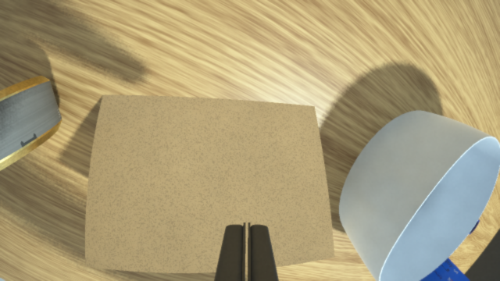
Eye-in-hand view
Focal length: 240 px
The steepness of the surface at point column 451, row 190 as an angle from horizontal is 85 deg.
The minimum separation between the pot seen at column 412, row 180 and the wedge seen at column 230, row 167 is 4.5 cm.
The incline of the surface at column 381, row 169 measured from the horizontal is 86 deg.
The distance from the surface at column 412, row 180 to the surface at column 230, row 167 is 12.7 cm.
